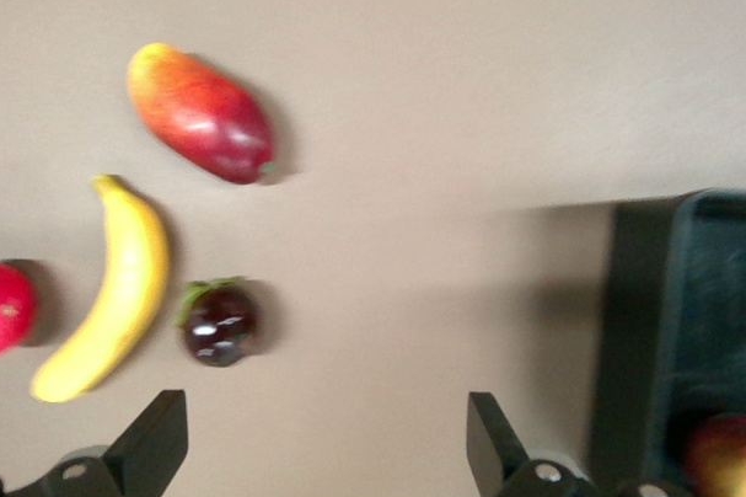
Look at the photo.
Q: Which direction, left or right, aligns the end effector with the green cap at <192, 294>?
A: left
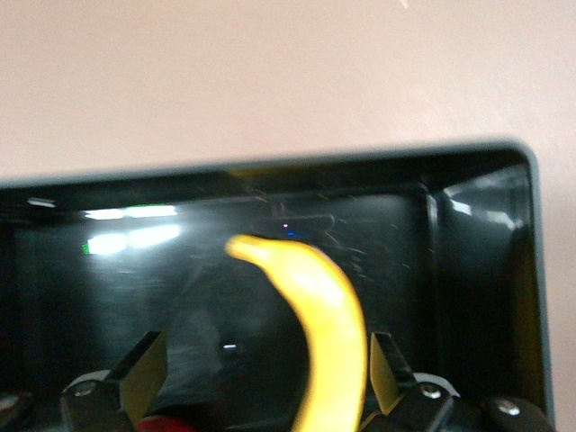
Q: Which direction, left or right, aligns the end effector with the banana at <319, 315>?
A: right
